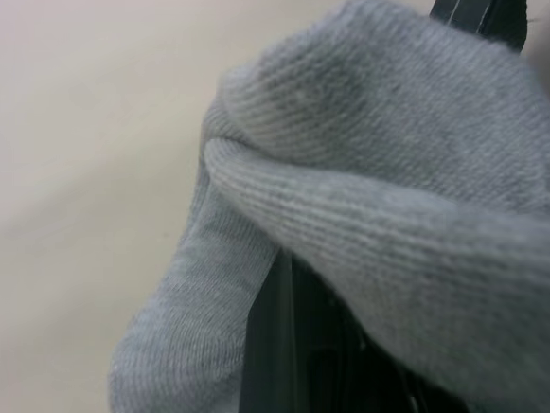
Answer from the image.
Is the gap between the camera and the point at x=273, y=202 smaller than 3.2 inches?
Yes.
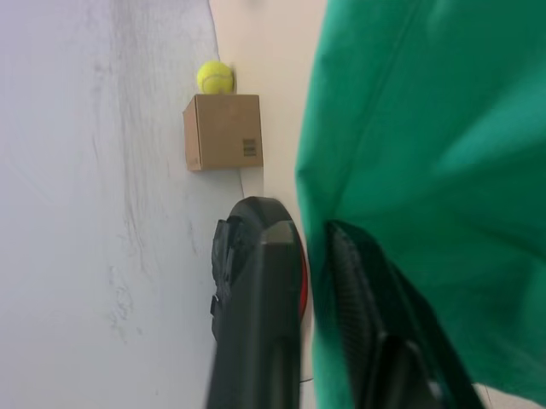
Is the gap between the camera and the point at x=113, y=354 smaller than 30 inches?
Yes.
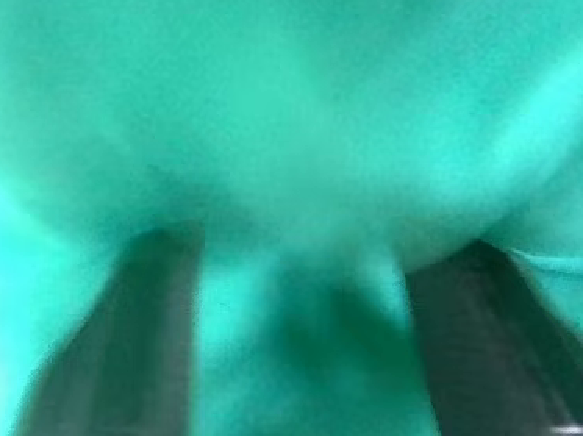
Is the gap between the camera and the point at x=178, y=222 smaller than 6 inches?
Yes.
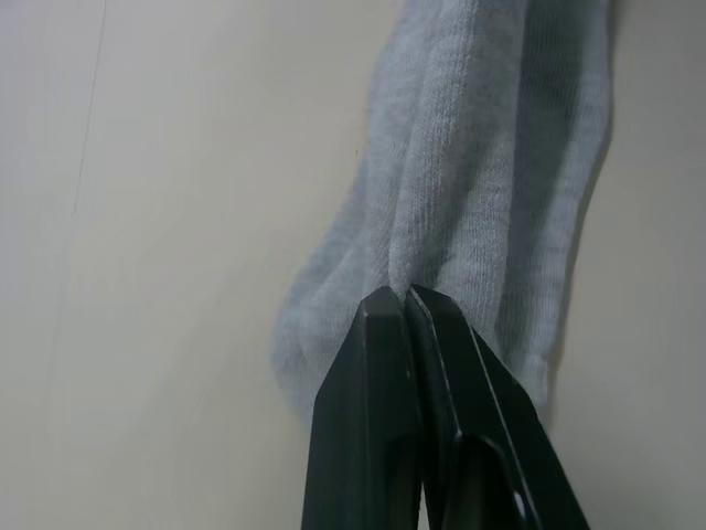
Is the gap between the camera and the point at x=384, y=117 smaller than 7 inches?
Yes.
